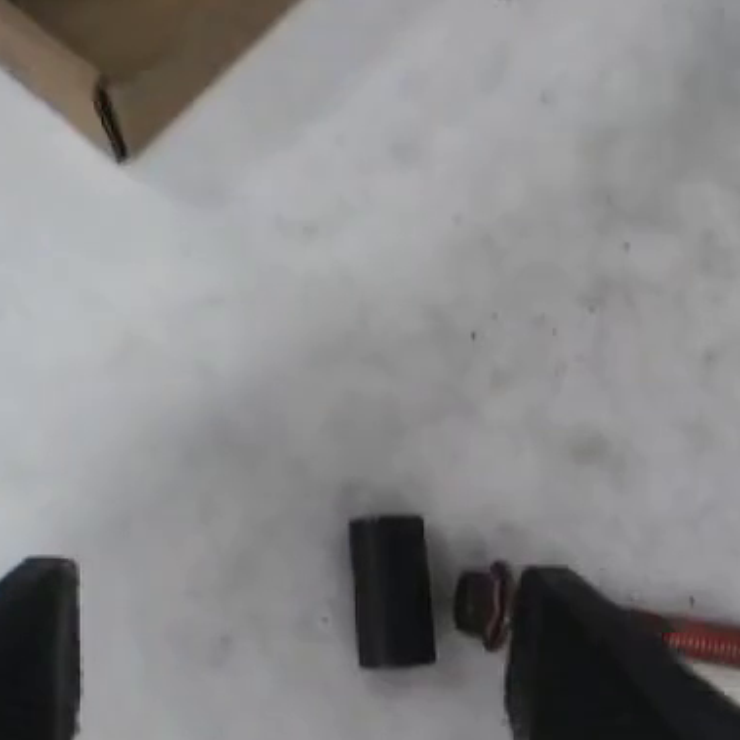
Input: For a two-finger grasp, how wide is the black cylinder at (385, 541)?
Output: About 1.8 centimetres across.
Input: Estimate the physical length of the black cylinder at (385, 541) from the picture.
Output: About 3.3 centimetres.
Input: What's the spatial distance between the black cylinder at (385, 541) and the box at (120, 32)?
Output: Somewhere around 16.1 centimetres.
